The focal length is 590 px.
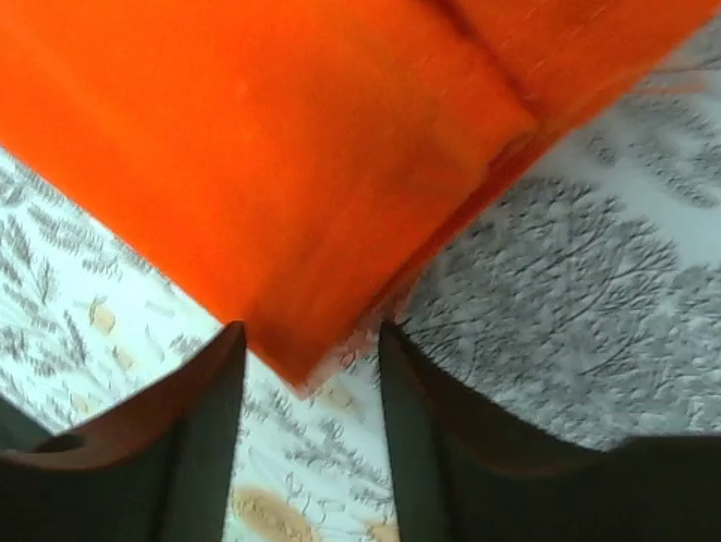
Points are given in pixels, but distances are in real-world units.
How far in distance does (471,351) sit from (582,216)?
0.150 ft

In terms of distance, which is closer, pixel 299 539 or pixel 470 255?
pixel 470 255

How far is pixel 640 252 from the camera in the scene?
0.386ft

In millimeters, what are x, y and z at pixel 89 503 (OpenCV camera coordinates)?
(-22, 19, 47)

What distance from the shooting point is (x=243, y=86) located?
0.129 meters

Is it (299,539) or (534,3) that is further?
(299,539)

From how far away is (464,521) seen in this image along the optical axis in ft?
0.199

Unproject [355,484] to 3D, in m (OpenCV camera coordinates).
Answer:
(-0.002, 0.072, 0.201)

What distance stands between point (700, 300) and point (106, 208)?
0.151 metres

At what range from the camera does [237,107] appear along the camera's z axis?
0.133 metres

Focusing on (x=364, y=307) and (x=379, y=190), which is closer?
(x=379, y=190)

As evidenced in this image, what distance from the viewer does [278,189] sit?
141 mm

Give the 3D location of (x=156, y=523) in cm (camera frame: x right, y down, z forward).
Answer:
(-2.3, 2.8, 6.5)

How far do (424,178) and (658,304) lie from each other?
54mm

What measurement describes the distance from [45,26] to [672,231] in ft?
0.490

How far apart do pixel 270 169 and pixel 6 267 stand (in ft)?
0.432

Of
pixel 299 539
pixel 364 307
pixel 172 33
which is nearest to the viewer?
pixel 172 33

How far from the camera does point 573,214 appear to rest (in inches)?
4.65

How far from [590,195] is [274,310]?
87 millimetres

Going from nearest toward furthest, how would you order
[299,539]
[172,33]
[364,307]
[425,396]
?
[425,396]
[172,33]
[364,307]
[299,539]

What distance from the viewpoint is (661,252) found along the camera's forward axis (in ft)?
0.381

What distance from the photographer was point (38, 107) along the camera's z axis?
6.12 inches

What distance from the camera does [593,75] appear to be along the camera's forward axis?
102 mm
